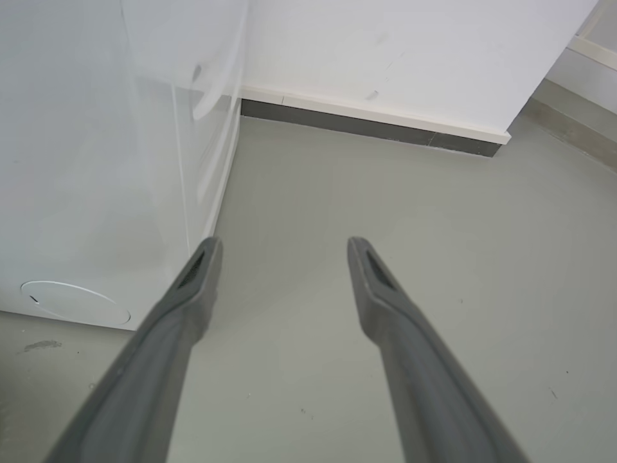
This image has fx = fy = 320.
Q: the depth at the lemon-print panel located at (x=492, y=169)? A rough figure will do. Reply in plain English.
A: There isn't a lemon-print panel in this view.
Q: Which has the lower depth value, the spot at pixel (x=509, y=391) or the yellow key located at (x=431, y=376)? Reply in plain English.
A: No yellow key in view, so I can't say.
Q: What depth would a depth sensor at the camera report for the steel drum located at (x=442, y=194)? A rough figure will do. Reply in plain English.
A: I'd need a view that shows the steel drum, and this one doesn't.
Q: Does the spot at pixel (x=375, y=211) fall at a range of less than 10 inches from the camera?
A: no
